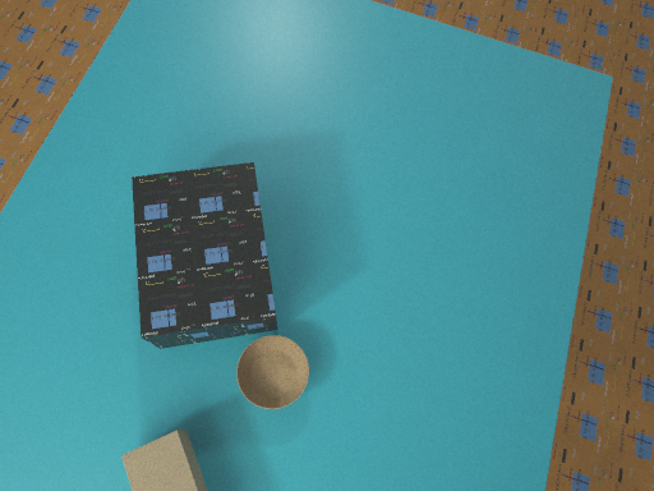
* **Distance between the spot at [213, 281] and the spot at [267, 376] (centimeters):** 18.7
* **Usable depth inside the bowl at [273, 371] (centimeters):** 3.0
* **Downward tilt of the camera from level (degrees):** 70
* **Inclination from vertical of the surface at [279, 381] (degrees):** 90
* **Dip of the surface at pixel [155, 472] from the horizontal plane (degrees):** 0
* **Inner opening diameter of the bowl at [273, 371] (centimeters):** 11.1
